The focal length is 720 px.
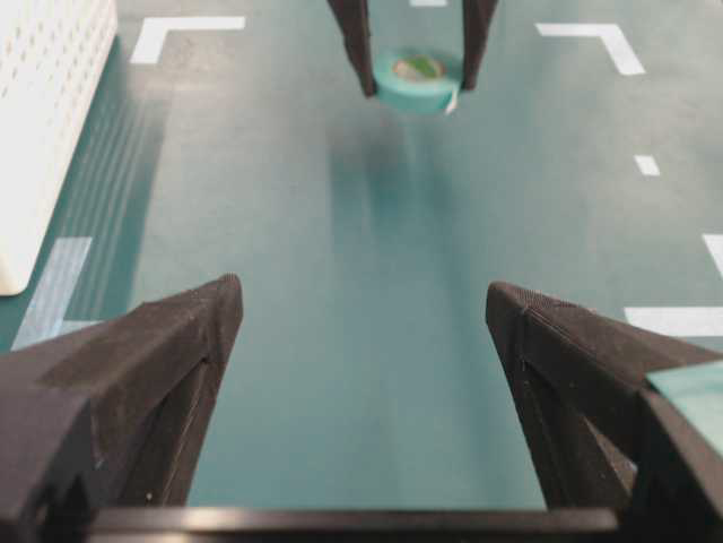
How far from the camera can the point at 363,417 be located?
30.3 centimetres

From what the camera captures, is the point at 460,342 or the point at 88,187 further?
the point at 88,187

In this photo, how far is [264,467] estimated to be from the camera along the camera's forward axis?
0.936 feet

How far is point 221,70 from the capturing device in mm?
488

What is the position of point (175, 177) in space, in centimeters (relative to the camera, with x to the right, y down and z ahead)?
(-9.8, -5.1, 40.8)

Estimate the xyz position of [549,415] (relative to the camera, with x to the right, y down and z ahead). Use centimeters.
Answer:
(3.8, 2.8, 13.4)

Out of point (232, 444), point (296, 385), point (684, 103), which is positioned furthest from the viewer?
point (684, 103)

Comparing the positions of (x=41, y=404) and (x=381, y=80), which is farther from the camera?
(x=381, y=80)

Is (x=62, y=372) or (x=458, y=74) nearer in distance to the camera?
(x=62, y=372)

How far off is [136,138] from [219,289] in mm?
305

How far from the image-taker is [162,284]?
351mm

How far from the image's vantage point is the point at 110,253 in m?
0.36

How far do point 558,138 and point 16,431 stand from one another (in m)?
0.41

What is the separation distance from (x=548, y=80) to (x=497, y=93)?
41 mm

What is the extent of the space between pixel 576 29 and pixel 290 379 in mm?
380

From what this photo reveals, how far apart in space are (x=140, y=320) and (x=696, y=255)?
33.2 centimetres

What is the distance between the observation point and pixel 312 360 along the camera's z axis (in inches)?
12.70

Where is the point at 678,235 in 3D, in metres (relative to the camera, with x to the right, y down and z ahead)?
(0.179, -0.017, 0.388)

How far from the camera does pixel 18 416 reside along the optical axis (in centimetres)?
9.0

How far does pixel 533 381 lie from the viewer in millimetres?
138

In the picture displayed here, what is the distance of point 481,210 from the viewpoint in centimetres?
39.7

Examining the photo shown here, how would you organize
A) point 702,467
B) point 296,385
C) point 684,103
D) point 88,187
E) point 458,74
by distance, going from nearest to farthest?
point 702,467
point 296,385
point 458,74
point 88,187
point 684,103

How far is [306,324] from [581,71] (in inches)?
11.64
